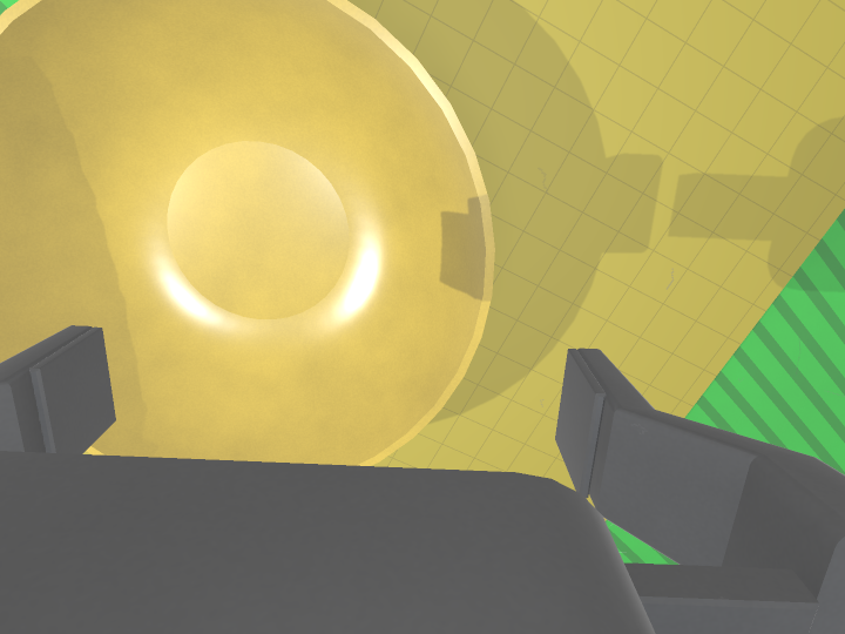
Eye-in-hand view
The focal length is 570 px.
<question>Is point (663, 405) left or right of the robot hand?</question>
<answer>Right</answer>
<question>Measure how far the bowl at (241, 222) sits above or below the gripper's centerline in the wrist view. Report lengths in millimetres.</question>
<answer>16 mm up</answer>
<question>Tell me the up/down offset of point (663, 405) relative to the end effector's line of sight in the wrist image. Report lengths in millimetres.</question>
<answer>73 mm down</answer>
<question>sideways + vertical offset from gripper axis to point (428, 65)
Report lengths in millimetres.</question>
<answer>22 mm to the right and 75 mm up</answer>
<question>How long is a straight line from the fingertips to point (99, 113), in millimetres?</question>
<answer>~150 mm</answer>
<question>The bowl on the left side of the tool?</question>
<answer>Yes</answer>
